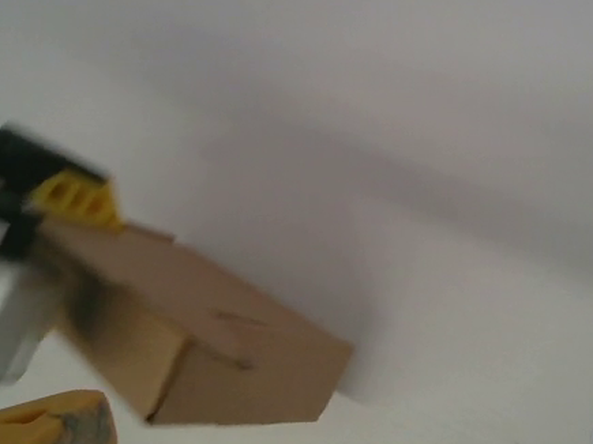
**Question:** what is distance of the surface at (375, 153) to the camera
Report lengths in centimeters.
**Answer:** I'd estimate 32.4 centimeters.

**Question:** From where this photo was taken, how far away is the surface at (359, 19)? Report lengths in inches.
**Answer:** It's about 14.4 inches away.

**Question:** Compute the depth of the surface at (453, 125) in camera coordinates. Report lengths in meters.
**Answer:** The surface at (453, 125) sits about 0.306 meters away.

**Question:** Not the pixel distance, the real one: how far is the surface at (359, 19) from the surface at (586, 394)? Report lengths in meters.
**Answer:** Just about 0.273 meters.

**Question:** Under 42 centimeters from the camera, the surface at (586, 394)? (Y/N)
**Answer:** Y

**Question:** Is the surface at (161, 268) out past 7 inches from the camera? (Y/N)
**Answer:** Y

